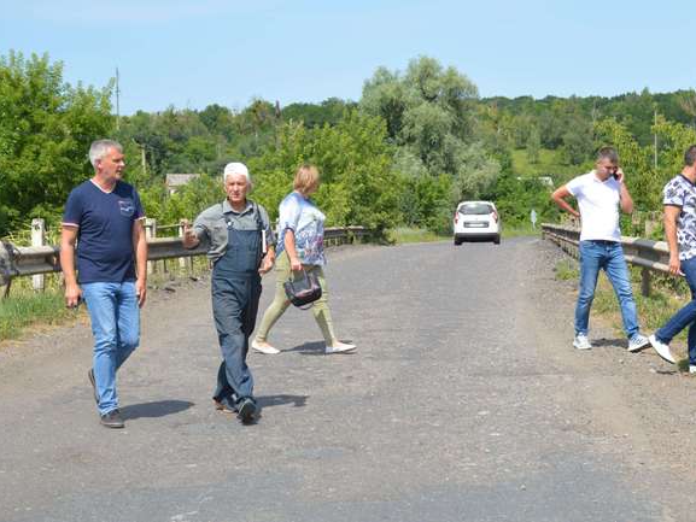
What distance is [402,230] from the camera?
56.9 m

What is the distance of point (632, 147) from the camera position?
18430 millimetres

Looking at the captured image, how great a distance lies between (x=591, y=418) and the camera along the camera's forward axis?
21.4ft

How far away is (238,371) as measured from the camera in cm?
665

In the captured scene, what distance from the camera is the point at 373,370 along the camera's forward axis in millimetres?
8677

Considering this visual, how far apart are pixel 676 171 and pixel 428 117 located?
159ft

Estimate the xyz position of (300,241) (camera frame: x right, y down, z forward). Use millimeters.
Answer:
(-441, -181, 9630)

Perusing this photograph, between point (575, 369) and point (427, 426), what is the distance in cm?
255

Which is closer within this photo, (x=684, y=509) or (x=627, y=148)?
(x=684, y=509)

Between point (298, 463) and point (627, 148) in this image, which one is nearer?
point (298, 463)

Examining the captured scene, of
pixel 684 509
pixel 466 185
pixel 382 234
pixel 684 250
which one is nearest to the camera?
pixel 684 509

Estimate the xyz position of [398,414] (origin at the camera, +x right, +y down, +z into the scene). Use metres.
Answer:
(0.34, 1.02, 6.81)

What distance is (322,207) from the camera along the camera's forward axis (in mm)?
36363

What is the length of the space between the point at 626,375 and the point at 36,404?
14.9 ft

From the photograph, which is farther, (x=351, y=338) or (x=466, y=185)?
(x=466, y=185)

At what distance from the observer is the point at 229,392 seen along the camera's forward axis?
696cm

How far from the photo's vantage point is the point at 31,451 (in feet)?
19.2

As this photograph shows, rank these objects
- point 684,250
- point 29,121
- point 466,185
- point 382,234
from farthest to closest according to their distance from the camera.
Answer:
1. point 466,185
2. point 382,234
3. point 29,121
4. point 684,250

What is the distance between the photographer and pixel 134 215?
6825 mm

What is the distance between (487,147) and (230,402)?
67.2 meters

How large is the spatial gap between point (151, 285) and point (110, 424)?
974 cm

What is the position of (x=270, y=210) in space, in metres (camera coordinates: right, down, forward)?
(-2.40, -1.58, 31.91)

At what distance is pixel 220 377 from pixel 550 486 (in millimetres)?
2729
